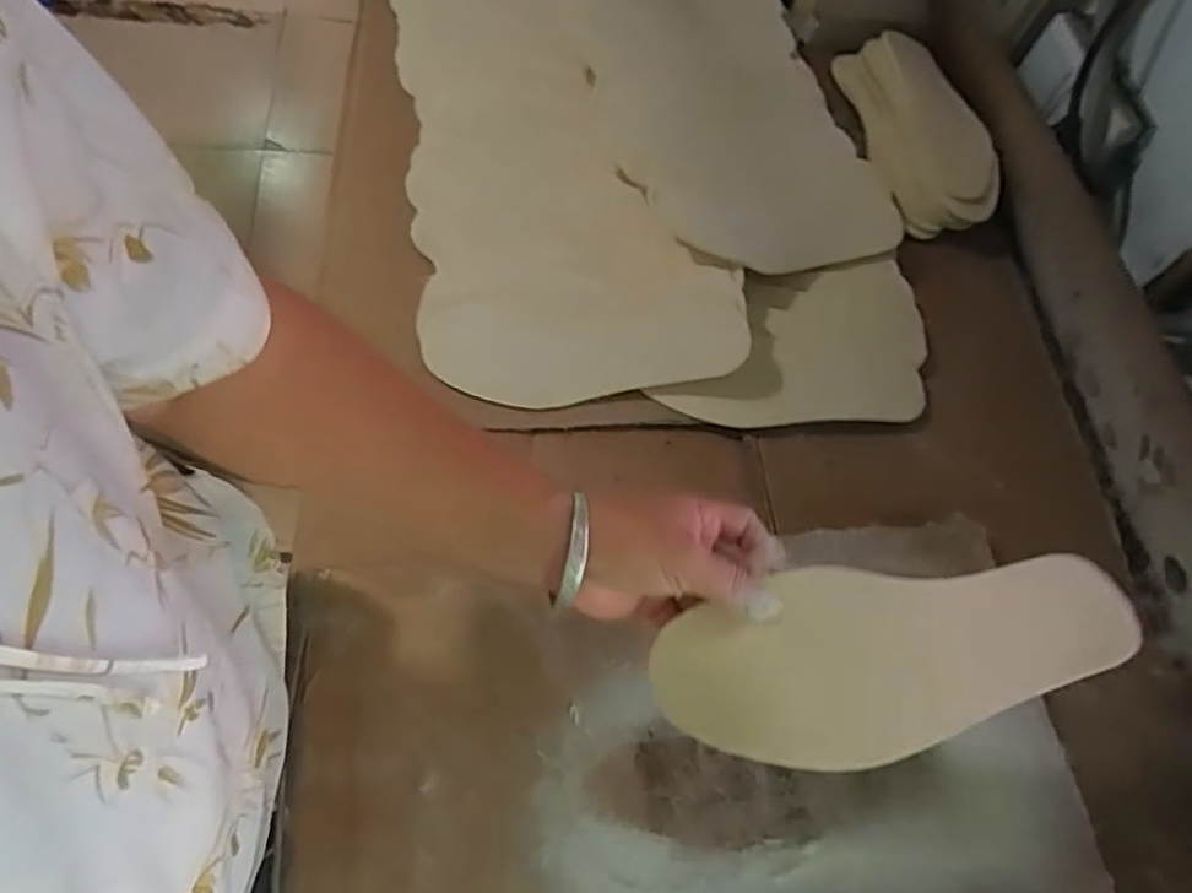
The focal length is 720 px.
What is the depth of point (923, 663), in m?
0.374
